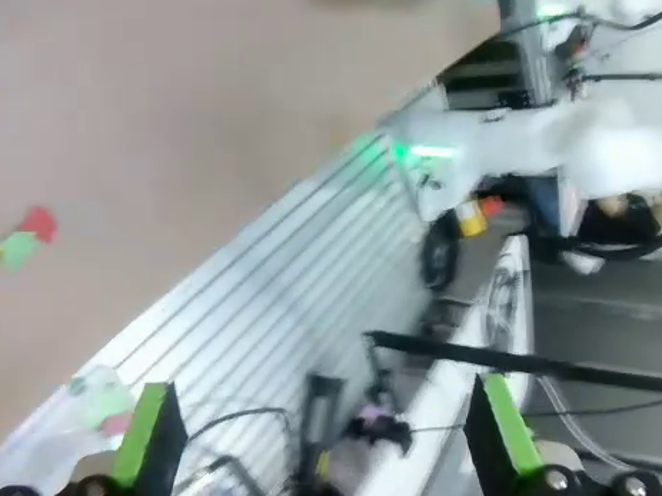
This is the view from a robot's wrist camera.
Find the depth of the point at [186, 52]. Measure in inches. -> The depth is 14.7 inches.
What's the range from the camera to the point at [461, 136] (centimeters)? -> Its depth is about 88.9 centimeters.
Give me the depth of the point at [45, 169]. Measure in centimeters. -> 29.3 centimeters from the camera.
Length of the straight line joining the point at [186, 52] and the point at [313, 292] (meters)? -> The distance is about 0.454 meters.
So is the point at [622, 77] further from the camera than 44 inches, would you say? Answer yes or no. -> Yes
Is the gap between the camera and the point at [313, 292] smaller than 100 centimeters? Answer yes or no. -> Yes
